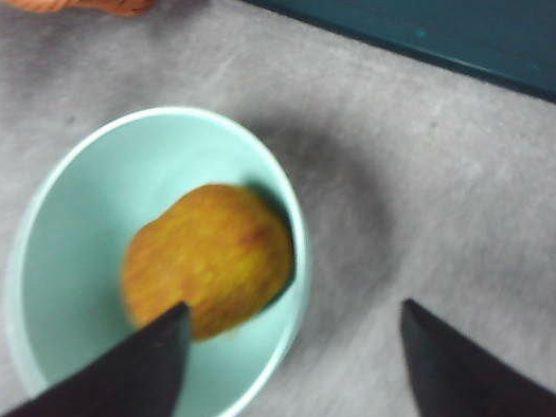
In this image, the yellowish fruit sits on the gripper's left.
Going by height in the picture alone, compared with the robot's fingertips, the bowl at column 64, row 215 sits higher.
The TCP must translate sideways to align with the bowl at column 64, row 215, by 3.7 inches to the left.
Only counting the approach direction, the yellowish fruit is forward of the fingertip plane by 2.1 inches.
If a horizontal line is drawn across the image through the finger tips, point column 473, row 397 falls below it.
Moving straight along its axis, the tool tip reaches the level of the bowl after 3.0 inches.
